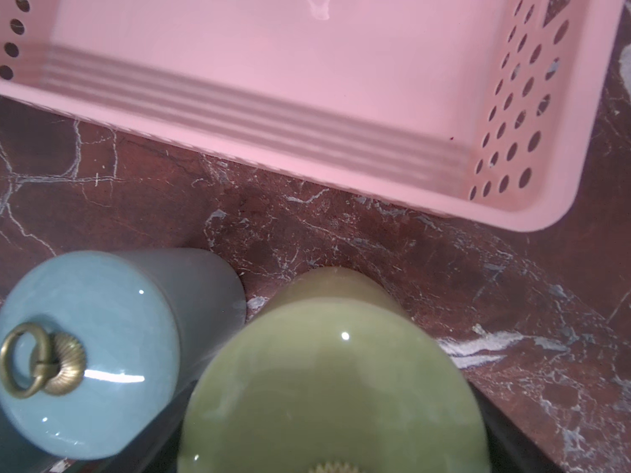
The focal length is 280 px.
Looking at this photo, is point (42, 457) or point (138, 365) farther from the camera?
point (42, 457)

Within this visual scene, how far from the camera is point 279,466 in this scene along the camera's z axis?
66 mm

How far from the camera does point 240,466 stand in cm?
6.8

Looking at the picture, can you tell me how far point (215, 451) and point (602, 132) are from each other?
10.20 inches

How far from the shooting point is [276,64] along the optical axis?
19.9cm

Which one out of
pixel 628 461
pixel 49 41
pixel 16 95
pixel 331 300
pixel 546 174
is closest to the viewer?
pixel 331 300

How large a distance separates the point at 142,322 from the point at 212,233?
0.096 m

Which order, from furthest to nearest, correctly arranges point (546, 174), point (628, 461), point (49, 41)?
point (49, 41)
point (628, 461)
point (546, 174)

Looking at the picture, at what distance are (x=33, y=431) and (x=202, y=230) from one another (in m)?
0.121

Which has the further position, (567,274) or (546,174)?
(567,274)

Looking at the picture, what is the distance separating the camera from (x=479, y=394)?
8.3 centimetres

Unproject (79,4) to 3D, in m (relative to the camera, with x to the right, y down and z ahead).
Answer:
(-0.174, -0.161, 0.217)

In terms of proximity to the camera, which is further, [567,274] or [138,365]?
[567,274]

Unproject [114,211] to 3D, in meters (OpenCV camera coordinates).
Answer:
(-0.147, -0.017, 0.216)

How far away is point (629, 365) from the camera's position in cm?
17.2

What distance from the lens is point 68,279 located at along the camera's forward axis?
0.118 m

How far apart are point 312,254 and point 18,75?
236mm

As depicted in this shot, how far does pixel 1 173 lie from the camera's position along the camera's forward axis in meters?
0.227

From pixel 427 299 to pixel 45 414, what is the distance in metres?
0.196

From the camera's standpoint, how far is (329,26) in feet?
0.638

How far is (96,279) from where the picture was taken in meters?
0.117

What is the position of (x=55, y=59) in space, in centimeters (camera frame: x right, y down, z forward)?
(-19.4, -12.3, 21.9)

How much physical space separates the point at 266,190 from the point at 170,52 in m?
0.117
